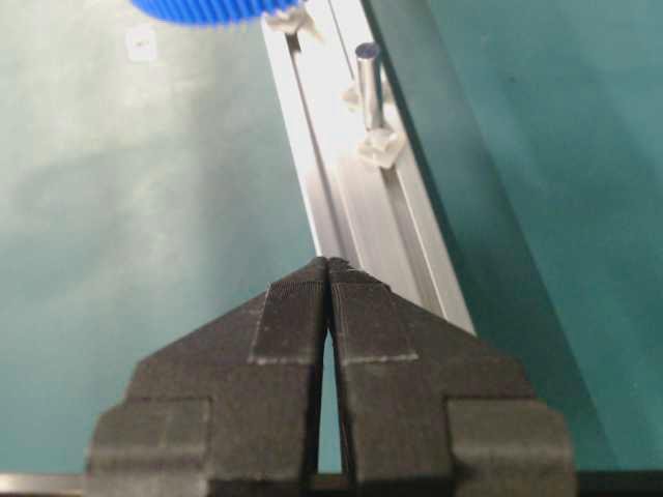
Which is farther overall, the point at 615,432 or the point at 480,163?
the point at 480,163

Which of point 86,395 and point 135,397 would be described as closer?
point 135,397

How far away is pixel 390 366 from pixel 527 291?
0.236 m

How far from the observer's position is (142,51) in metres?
0.421

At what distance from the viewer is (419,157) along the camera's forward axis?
13.91 inches

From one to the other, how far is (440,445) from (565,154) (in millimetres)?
299

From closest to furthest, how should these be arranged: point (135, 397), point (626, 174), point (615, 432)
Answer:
point (135, 397), point (615, 432), point (626, 174)

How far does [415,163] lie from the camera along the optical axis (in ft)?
1.087

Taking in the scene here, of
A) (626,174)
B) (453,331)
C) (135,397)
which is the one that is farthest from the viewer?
(626,174)

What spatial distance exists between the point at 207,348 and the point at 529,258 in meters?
0.251

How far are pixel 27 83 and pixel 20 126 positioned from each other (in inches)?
1.36

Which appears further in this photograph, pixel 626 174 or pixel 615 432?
pixel 626 174

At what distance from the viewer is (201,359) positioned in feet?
0.312

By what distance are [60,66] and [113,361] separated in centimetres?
20.7

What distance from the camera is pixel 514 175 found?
1.128 feet

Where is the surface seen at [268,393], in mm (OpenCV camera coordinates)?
(-8, 17, 86)

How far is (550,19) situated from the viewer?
1.275ft

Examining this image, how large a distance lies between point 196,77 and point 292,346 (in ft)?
1.096

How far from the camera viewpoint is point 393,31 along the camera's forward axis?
1.309ft

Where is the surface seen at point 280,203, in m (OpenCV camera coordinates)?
(-0.025, -0.029, 0.354)

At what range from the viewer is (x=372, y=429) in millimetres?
84

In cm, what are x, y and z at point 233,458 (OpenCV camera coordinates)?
(-1.1, 2.3, 7.7)

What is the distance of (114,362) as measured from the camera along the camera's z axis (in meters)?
0.325
